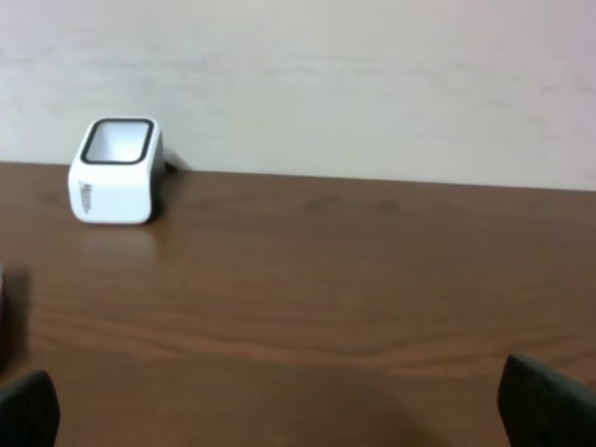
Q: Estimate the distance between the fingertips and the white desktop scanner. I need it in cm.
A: 41.6
